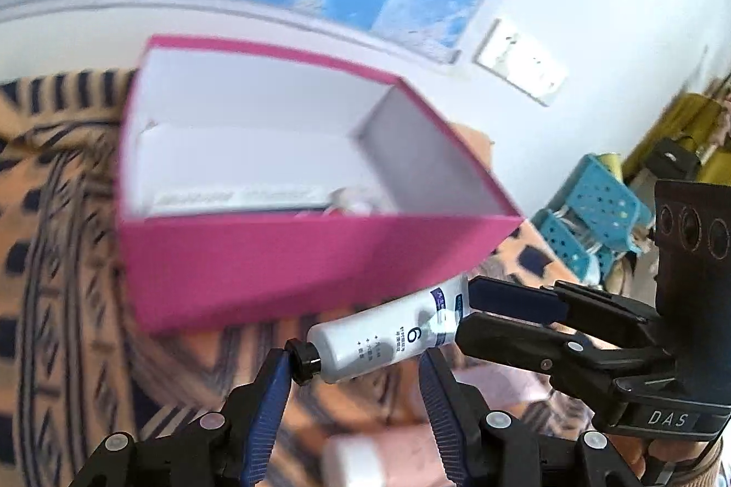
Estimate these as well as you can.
1. Does the open pink box @ (x=301, y=262) need to move down or up in the image so that it reaches the black cap @ (x=303, y=361)?
Down.
2. If the robot picked up the small tube @ (x=383, y=339), which way would it have to carry it in the image to reach the open pink box @ (x=301, y=262), down or up?
Up.
3. Would getting the open pink box @ (x=301, y=262) to the black cap @ (x=303, y=361) involve moving it closer to the camera or farther from the camera?
Closer.
4. To reach the black cap @ (x=303, y=361) in this image, which way should the pink bottle @ (x=355, y=471) go vertically?
Up.
